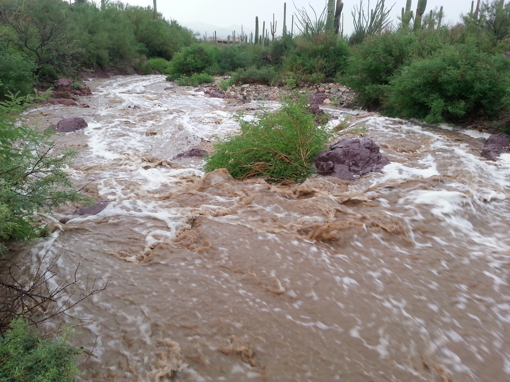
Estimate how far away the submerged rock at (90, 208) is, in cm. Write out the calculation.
Edge pixels: (74, 214), (106, 201)
Physical size ~ 39.0 cm
Size in the image = sqrt((106 - 74)**2 + (214 - 201)**2) = 35 px
Focal length ~ 350 px
Distance = focal length * physical size / size in the image = 350 * 39.0 / 35 = 390.0 cm
